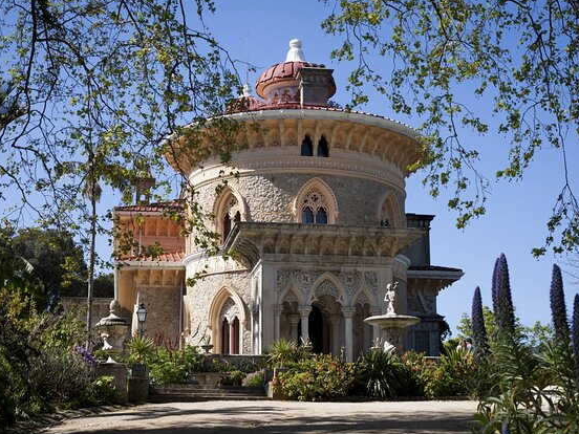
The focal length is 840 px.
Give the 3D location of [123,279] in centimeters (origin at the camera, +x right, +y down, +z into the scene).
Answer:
(-709, 266, 3605)

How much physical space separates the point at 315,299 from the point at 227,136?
15.6 metres

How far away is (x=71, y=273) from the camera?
1255 cm

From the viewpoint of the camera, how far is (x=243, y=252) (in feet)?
92.3

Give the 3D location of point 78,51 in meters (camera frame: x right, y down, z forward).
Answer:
(-2.98, -2.33, 11.91)

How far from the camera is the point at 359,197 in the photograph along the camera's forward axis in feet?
97.1

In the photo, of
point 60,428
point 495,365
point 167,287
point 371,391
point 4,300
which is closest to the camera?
point 495,365

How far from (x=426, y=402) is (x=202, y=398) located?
217 inches

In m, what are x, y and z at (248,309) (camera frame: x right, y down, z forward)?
(-1.42, 3.17, 28.85)

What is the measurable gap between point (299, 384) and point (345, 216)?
11749 millimetres

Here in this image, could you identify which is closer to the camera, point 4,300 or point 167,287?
point 4,300

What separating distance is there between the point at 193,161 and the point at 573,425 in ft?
25.2

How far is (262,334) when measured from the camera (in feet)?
86.7

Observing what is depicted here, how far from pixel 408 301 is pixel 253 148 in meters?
10.6

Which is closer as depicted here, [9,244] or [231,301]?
[9,244]

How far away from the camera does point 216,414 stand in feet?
44.0

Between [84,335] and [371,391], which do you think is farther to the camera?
[84,335]

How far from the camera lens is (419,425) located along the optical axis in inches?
436

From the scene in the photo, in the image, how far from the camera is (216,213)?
99.5 feet

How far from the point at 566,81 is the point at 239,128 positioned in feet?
16.6

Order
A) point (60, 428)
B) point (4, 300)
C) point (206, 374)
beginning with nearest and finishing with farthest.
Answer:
1. point (60, 428)
2. point (206, 374)
3. point (4, 300)

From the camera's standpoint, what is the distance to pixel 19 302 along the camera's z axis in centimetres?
2590

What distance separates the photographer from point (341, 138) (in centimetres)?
2922
